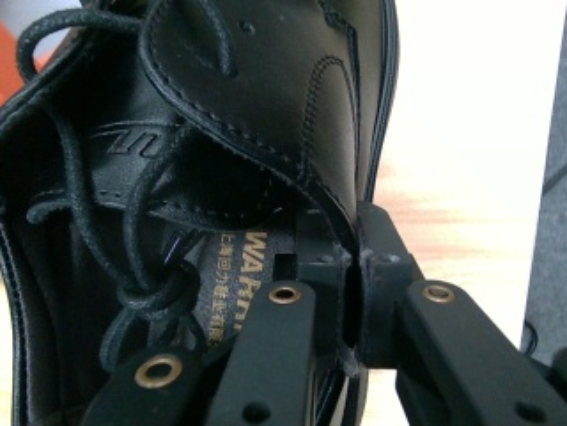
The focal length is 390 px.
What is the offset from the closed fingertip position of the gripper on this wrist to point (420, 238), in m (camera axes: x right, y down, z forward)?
(0.078, 0.011, 0.147)

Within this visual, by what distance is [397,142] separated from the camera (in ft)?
0.83

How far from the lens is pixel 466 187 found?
0.25 metres

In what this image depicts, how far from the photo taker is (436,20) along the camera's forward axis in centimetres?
23.7

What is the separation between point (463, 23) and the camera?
9.19 inches

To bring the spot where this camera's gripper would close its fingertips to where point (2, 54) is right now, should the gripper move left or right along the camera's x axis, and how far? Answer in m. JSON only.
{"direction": "left", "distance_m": 0.245}

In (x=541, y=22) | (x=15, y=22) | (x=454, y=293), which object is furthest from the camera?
(x=15, y=22)

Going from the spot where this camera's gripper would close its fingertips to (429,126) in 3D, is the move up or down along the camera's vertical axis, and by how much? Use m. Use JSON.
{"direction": "up", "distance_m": 0.063}

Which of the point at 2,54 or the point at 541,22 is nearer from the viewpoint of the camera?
the point at 541,22

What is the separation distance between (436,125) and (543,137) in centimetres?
6.5

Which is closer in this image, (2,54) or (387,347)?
(387,347)

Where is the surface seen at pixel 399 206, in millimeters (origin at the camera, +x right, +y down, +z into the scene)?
(80, -4, 260)

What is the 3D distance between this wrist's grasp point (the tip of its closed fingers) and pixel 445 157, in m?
0.17

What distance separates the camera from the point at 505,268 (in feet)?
0.82

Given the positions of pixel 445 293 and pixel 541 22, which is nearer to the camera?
pixel 445 293

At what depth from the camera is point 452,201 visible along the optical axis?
25.2 cm

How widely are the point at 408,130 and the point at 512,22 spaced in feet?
0.29

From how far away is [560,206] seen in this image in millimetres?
828

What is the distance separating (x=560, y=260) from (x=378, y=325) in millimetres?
983

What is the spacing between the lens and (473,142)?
0.795 ft

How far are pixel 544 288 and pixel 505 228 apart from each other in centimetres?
78.6

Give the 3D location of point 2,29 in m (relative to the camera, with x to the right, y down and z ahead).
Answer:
(-0.226, -0.148, 0.324)

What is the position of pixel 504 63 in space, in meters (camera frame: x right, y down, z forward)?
(0.137, -0.093, 0.230)

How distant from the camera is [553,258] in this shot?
846 mm

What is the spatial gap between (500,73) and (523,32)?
0.086 feet

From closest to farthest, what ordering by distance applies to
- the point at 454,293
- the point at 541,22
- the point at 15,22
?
the point at 454,293 → the point at 541,22 → the point at 15,22

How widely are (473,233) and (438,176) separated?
4.6cm
